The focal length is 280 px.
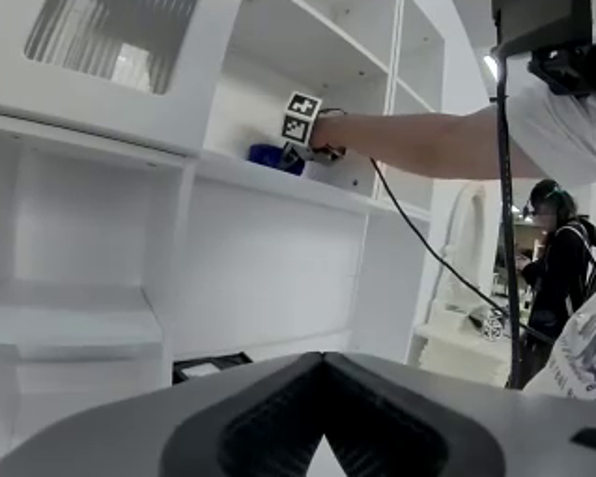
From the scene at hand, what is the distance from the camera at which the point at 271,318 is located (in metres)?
0.776

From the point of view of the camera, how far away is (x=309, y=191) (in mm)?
568

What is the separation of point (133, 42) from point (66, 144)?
149 mm

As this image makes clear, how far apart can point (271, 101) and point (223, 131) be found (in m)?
0.160

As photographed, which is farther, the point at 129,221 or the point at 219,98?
the point at 219,98

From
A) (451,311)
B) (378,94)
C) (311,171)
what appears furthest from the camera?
(451,311)

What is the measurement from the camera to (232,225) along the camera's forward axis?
66.9 centimetres

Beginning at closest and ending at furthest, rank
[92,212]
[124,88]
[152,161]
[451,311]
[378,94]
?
1. [124,88]
2. [152,161]
3. [92,212]
4. [378,94]
5. [451,311]

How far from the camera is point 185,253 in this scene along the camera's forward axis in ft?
1.999

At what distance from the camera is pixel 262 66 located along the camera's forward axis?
0.643 meters

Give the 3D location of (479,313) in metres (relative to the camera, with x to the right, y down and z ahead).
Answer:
(0.976, 0.426, 1.344)

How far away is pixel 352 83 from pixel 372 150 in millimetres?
311

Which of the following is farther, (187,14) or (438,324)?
(438,324)

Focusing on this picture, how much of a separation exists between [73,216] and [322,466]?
0.642m

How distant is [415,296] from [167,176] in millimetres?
746

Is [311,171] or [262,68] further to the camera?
[311,171]

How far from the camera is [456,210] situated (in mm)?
1445

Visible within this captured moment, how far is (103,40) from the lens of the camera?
25.8 cm

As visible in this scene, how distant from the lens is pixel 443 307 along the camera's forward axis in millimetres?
1372

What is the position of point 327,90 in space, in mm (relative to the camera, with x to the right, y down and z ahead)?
(79, -414, 724)

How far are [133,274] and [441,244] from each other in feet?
4.601

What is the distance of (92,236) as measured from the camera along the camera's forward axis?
1.570 feet

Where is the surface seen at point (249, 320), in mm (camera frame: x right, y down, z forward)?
(-129, 217, 733)
